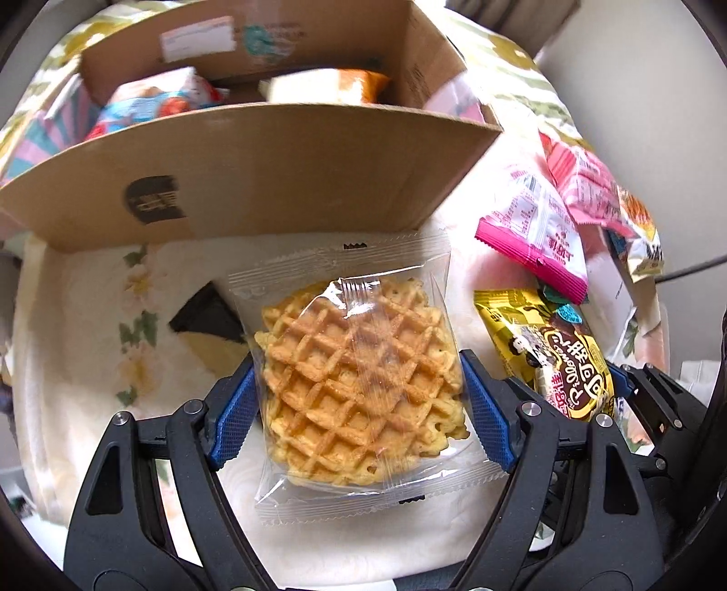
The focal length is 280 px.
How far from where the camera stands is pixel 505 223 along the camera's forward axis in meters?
0.173

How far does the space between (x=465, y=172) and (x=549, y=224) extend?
0.110 m

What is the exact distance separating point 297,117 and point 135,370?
176mm

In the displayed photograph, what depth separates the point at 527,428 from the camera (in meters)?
0.063

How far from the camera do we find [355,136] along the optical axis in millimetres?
91

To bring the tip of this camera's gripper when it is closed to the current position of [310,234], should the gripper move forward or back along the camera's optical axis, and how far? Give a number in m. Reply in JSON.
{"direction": "forward", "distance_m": 0.036}

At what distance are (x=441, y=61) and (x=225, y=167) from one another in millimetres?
133

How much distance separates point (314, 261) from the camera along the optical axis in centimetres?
11.8

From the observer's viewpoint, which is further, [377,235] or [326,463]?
[377,235]

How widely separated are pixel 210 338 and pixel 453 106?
18.3cm

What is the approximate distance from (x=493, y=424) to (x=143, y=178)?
6.50 inches

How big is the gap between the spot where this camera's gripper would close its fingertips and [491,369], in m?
0.094

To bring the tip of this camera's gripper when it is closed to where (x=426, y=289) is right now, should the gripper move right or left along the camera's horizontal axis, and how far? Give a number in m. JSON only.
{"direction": "right", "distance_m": 0.028}

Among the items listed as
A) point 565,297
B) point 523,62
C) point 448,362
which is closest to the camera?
point 448,362

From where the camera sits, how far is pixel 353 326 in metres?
0.098

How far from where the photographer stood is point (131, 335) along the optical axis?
0.441ft

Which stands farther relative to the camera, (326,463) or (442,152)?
(442,152)

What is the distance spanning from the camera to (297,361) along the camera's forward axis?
9.1cm

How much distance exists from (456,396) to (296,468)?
64mm

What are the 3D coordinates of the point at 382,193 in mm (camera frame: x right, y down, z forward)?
(10, -41, 131)

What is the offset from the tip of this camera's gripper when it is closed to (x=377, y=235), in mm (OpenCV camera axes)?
(9, -62, 44)

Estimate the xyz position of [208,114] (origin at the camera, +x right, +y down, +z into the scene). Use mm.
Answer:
(-50, -53, 70)

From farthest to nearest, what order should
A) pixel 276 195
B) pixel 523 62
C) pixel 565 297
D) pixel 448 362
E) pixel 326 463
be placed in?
1. pixel 523 62
2. pixel 565 297
3. pixel 276 195
4. pixel 448 362
5. pixel 326 463

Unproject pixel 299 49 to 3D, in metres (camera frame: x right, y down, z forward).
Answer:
(-0.053, -0.190, 0.171)

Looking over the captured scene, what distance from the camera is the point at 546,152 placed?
224mm

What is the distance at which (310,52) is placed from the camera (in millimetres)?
175

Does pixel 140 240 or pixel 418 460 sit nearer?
pixel 418 460
